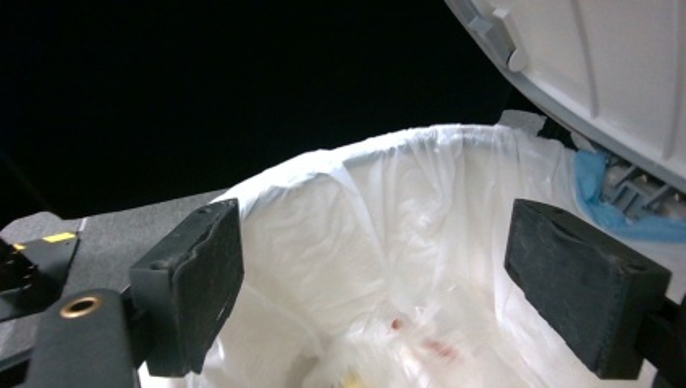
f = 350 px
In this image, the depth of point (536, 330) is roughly 0.221 meters.
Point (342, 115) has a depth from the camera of 1.020 meters.
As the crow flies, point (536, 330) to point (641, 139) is 0.134 meters.
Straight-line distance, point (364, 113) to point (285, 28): 0.323 meters.
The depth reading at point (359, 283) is 0.272 meters.
